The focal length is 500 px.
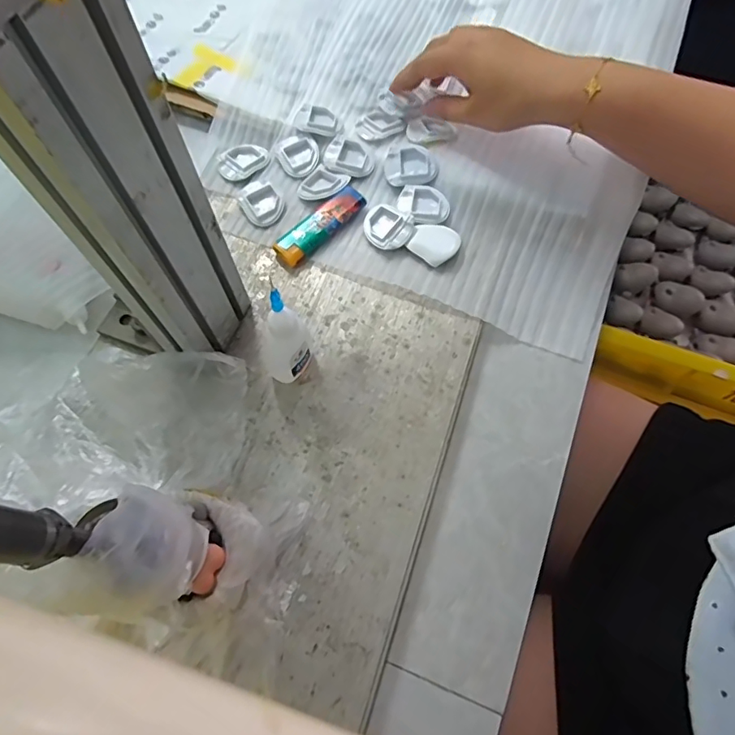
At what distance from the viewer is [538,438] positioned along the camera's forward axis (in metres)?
0.333

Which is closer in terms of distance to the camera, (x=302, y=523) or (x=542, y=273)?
(x=302, y=523)

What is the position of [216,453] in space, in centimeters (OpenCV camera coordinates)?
(-9.4, 5.3, 31.2)

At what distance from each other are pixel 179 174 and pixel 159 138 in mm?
23

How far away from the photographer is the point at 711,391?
55.2 centimetres

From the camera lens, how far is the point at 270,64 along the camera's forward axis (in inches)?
17.75

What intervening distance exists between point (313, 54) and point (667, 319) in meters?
0.477

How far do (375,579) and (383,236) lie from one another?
0.235 metres

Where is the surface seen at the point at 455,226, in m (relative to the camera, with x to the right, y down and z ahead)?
(0.066, -0.106, 0.379)

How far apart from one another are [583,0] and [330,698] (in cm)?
58.9

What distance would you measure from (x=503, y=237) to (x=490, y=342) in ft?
0.271

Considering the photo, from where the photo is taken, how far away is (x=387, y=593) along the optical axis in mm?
285

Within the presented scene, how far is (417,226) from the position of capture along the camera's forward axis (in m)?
0.378

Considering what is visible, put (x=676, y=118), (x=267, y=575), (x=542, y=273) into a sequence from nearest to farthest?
(x=267, y=575) < (x=676, y=118) < (x=542, y=273)

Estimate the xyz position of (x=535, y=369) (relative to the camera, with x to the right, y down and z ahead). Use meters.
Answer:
(0.118, 0.002, 0.353)

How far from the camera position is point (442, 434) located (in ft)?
1.063

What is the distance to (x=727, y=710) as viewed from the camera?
269mm

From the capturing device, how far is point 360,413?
32.7 cm

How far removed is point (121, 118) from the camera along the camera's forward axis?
19.0 centimetres

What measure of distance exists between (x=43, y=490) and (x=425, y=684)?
0.236m

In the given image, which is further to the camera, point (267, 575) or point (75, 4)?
point (267, 575)

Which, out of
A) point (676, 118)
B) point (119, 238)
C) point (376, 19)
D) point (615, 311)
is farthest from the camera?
point (615, 311)

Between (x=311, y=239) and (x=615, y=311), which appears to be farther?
(x=615, y=311)
